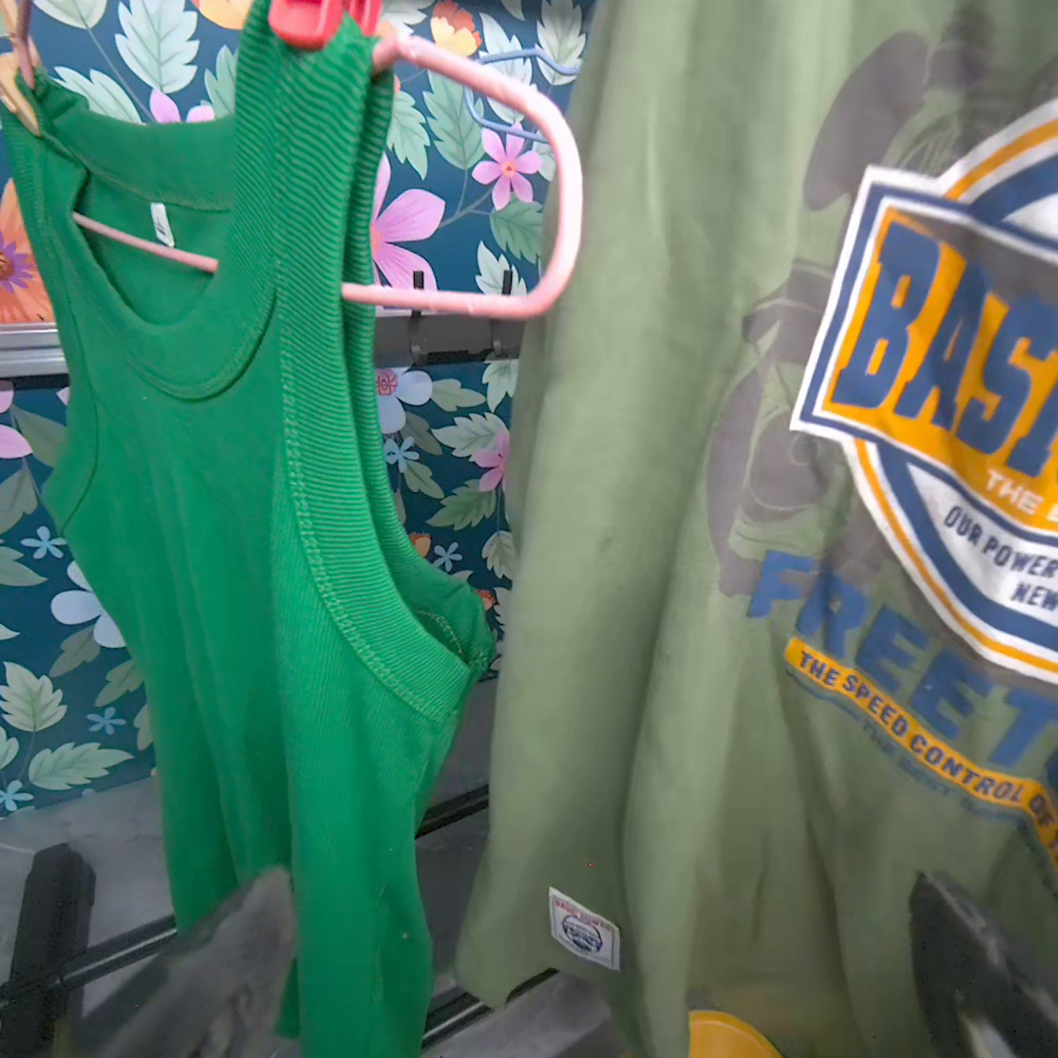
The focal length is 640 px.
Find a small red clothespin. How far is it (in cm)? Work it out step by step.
Pixel: (295, 16)
Endpoints: (270, 10), (380, 10)
Apparent size = 380 − 270 = 110 px
Real size ≈ 2.4 cm
Distance from the camera = focal length × real size ÷ apparent size = 640 × 2.4 ÷ 110 = 14.0 cm
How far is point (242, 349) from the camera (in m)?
0.219
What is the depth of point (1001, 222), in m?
0.167
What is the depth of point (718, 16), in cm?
16.9
